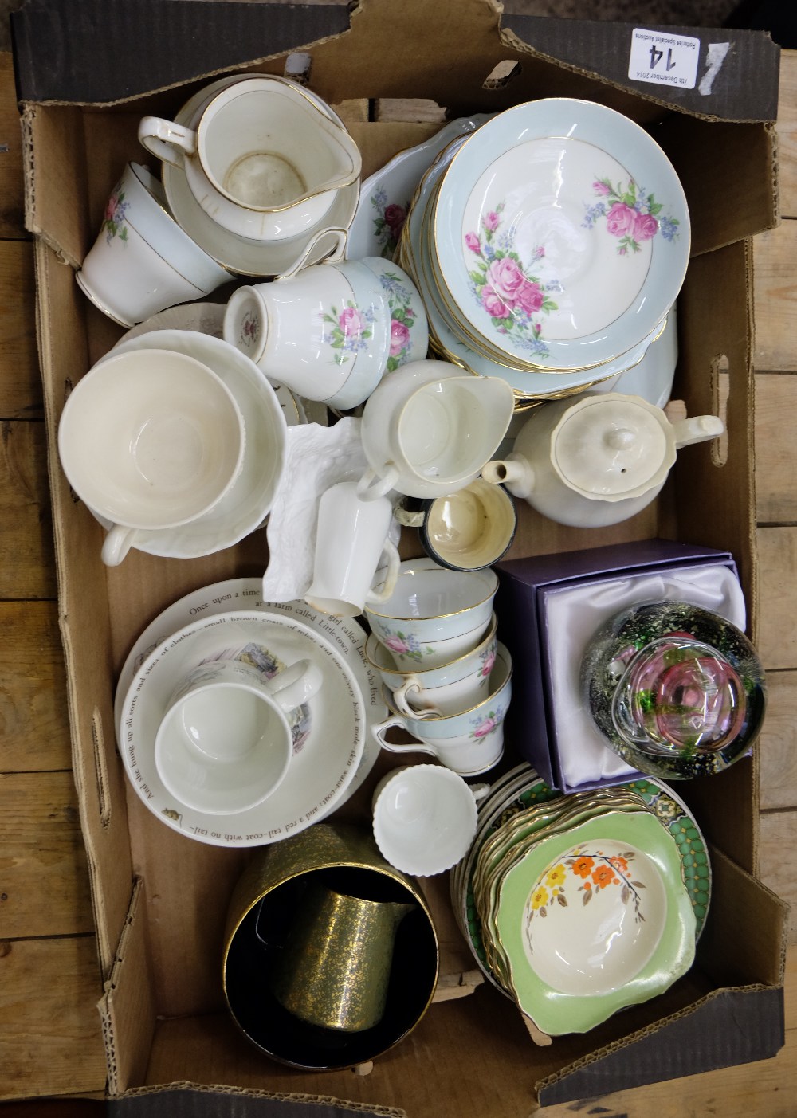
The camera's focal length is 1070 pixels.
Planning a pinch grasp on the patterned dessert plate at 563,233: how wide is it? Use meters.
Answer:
0.160 m
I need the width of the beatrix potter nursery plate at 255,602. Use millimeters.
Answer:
160 mm
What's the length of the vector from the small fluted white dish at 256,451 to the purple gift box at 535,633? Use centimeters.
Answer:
21.1 cm
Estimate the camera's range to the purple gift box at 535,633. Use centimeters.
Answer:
68.4 cm
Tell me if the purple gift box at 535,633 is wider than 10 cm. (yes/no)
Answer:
Yes
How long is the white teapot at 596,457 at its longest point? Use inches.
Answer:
5.9 in
